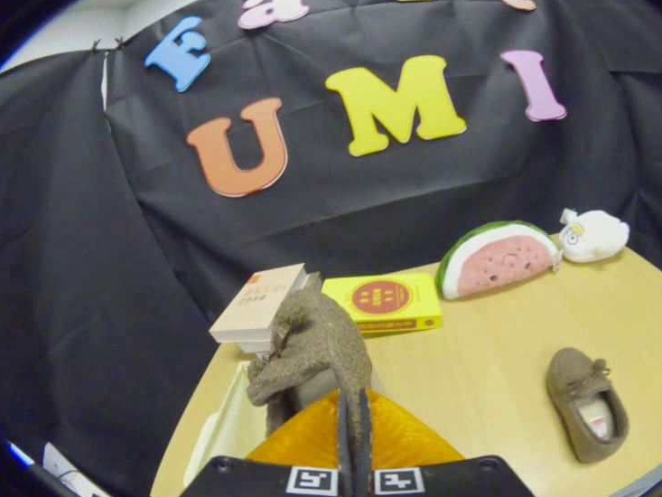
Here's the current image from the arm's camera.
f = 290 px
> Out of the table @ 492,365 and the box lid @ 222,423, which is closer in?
I'd say the box lid.
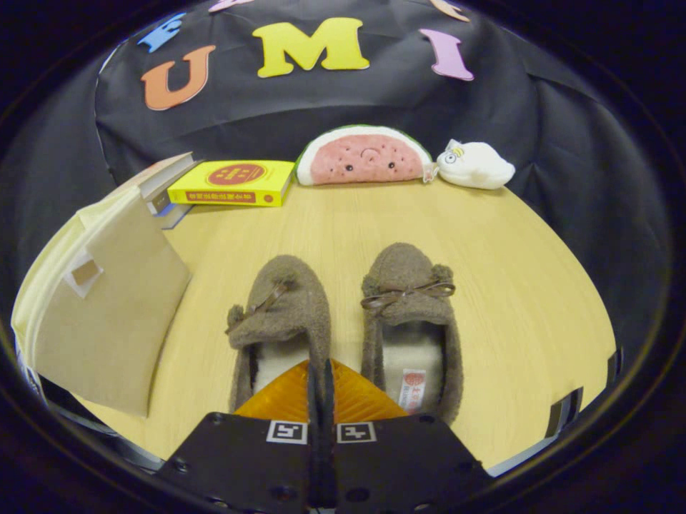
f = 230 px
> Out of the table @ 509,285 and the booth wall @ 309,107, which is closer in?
I'd say the table.
